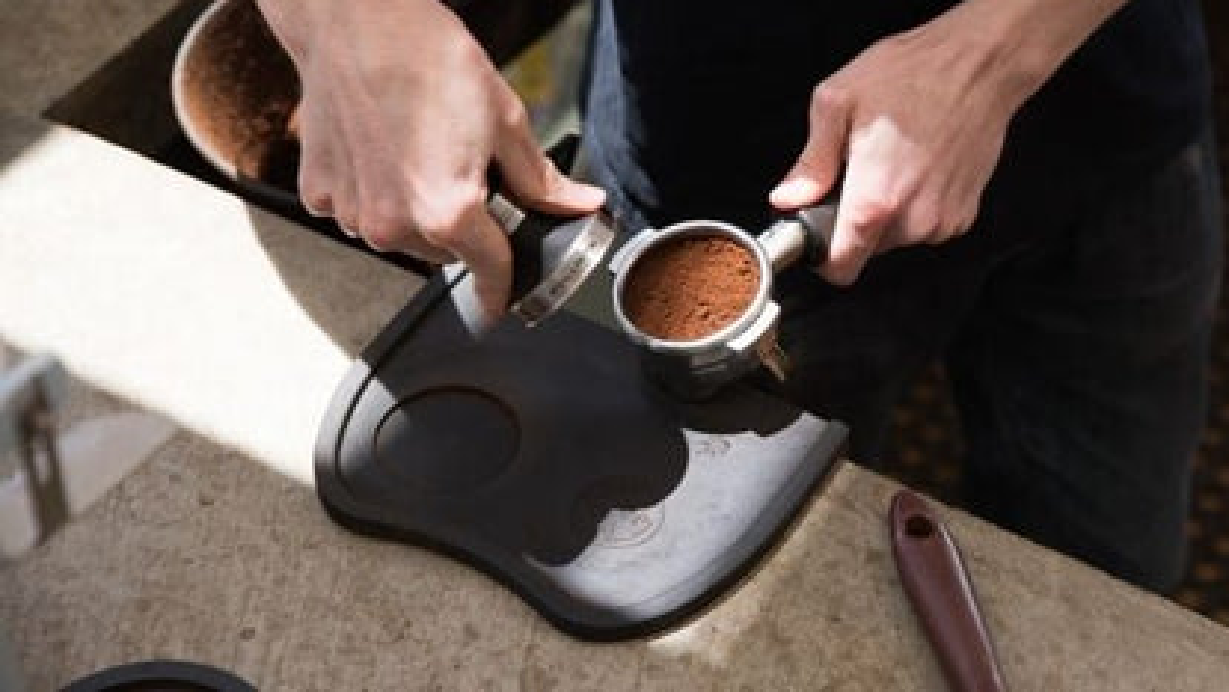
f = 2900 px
real length of the rubber tamping mat seen at (565, 461) (m)? Format: JSON Answer: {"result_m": 0.190}
What's the minimum gripper opening that fits around the rubber tamping mat seen at (565, 461) (m)? Format: JSON Answer: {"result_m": 0.130}
Tell me the distance between the camera and the rubber tamping mat seen at (565, 461). Report lengths in m. Format: JSON Answer: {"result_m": 1.173}
